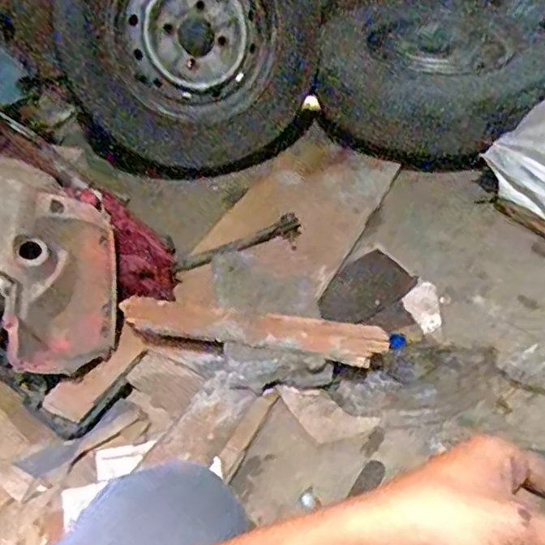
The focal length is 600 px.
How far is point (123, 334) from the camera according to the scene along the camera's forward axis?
3.172ft

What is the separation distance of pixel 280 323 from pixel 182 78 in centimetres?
65.1

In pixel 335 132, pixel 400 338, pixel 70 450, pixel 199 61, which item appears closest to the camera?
pixel 70 450

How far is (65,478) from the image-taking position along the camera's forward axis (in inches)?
33.63

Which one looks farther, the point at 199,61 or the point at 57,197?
the point at 199,61

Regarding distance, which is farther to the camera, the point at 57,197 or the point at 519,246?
the point at 519,246

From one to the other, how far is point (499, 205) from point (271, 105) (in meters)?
0.560

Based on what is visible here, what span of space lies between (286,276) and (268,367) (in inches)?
8.52

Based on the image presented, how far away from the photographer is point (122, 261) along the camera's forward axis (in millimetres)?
984

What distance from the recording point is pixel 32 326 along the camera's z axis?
3.041 ft

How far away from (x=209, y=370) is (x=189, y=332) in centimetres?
6.9

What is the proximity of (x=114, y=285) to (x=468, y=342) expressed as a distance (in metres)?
0.595

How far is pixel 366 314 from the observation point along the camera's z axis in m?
1.049

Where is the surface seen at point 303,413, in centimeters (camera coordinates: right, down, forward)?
(4.9, 22.2, 94.3)

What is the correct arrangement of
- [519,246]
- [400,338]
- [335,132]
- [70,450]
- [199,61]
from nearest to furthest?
[70,450] < [400,338] < [519,246] < [199,61] < [335,132]

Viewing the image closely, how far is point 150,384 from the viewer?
953 mm

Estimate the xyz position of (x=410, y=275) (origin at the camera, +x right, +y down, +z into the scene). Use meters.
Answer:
(0.265, 0.006, 1.146)

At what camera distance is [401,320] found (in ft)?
3.460

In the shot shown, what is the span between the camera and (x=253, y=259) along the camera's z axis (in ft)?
3.556

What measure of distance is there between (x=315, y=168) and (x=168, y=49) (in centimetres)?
39.7

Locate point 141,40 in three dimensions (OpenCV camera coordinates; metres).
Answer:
(-0.259, -0.460, 1.217)

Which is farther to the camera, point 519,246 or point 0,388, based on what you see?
point 519,246

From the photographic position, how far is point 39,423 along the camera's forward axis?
91.7cm
